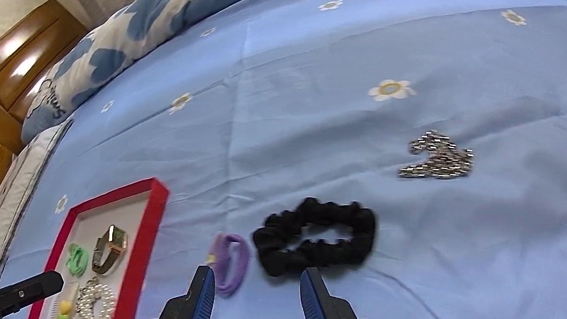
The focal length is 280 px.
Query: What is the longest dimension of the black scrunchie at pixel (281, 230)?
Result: 8.8 cm end to end.
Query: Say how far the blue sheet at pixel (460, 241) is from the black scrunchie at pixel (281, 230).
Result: It's about 13.3 cm.
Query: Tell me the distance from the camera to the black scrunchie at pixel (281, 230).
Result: Its depth is about 21.2 cm.
